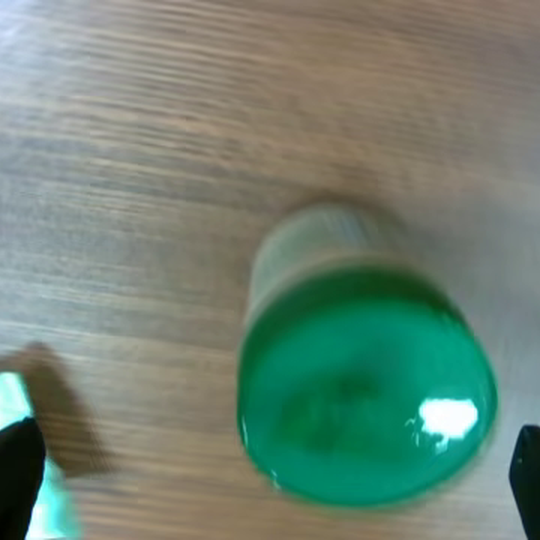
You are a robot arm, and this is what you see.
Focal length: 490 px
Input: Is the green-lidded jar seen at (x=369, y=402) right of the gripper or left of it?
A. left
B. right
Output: B. right
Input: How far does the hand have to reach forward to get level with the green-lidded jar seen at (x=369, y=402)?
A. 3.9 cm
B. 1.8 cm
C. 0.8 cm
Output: B. 1.8 cm
